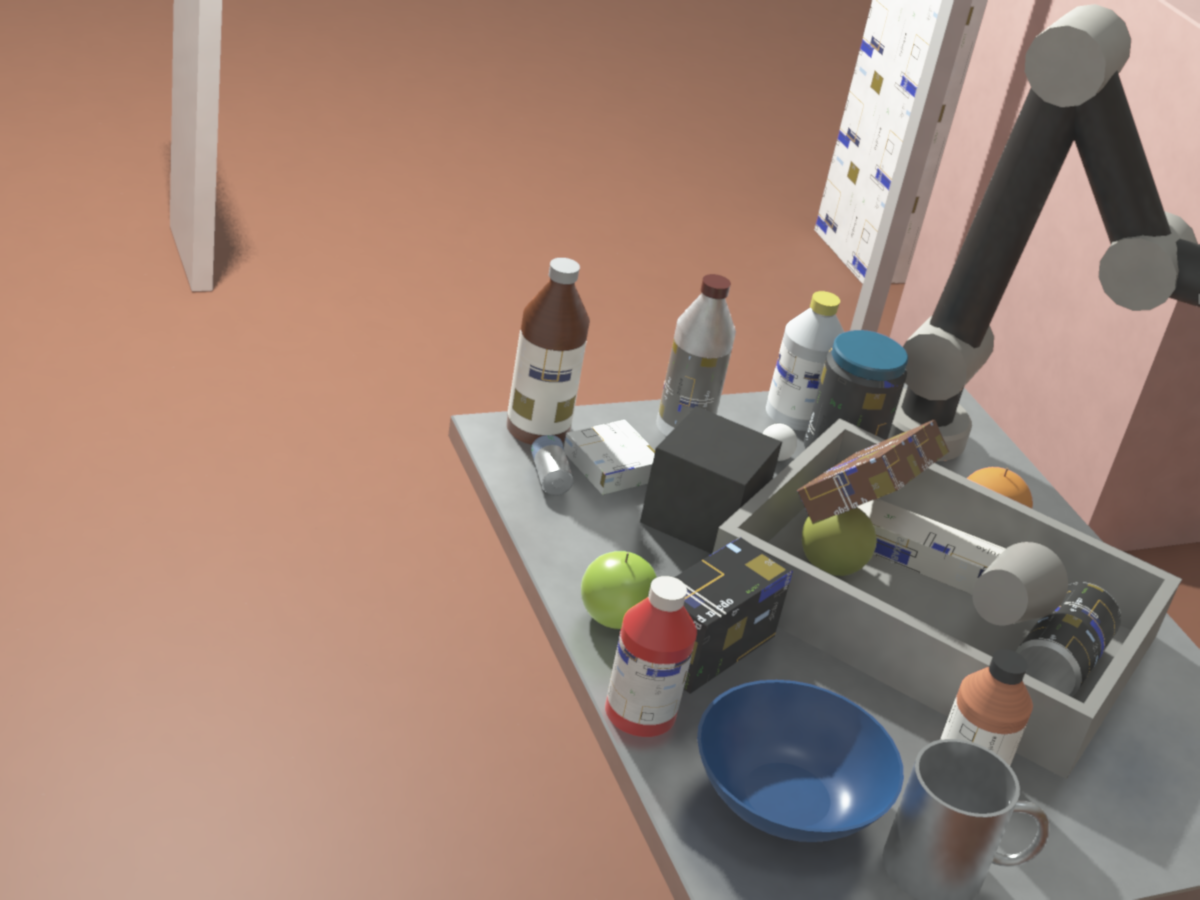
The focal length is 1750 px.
The distance from the camera to the cup at (1021,585) is 1.58 m.
The range from the camera to pixel (655,657) is 1.47 m.
The segment joining the cup at (1021,585) and the box at (706,476) has a length of 0.32 m.
Comparing how far pixel (590,447) and pixel (607,116) are from the camera, the farther is pixel (607,116).
The box at (706,476) is at a depth of 1.71 m.
The range from the camera to pixel (639,854) is 2.34 m.
Seen from the camera, pixel (431,860) lies at a depth of 2.27 m.
The camera depth at pixel (725,468) is 1.71 m.
